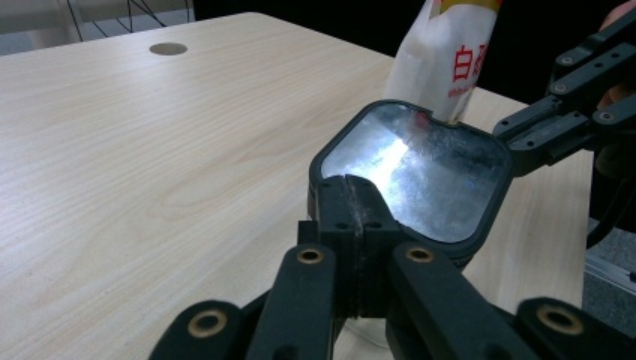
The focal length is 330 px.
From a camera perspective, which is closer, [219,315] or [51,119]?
[219,315]

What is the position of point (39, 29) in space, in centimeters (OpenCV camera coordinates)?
(-88.0, -47.8, 102.3)

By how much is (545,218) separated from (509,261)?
0.073m

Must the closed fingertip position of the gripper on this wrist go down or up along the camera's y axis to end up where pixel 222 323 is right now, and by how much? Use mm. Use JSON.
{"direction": "down", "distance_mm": 17}

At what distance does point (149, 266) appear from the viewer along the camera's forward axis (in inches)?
7.51

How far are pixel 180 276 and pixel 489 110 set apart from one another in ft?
1.341

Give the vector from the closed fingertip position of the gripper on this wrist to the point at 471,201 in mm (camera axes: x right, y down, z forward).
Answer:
(50, 1, 12)

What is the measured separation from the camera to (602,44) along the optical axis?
8.24 inches

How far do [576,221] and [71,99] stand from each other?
47.3 cm

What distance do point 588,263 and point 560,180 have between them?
108.1 cm

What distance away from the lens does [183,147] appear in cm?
27.9

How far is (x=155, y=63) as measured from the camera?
1.303 feet

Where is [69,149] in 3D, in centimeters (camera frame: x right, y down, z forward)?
(-19.9, -2.5, 25.9)

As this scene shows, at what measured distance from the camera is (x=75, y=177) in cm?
23.6

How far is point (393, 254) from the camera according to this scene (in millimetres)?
72

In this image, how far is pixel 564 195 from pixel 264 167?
0.274m

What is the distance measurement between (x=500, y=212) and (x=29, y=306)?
317 millimetres

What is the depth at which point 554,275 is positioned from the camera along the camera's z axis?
0.224 meters

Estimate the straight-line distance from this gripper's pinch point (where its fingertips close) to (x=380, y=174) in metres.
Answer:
0.031

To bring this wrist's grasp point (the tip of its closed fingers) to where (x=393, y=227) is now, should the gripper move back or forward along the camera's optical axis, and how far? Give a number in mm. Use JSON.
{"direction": "back", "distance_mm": 34}

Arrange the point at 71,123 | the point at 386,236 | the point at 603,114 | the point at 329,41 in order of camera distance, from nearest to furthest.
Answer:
the point at 386,236, the point at 603,114, the point at 71,123, the point at 329,41

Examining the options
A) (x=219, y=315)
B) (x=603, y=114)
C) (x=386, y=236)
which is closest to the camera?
(x=219, y=315)

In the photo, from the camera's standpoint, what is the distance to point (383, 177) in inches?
5.37

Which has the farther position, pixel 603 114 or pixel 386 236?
pixel 603 114

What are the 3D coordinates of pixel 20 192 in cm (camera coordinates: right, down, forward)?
(-20.1, 0.8, 21.8)

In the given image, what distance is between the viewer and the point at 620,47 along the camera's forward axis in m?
0.200

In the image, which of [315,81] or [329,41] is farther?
[329,41]
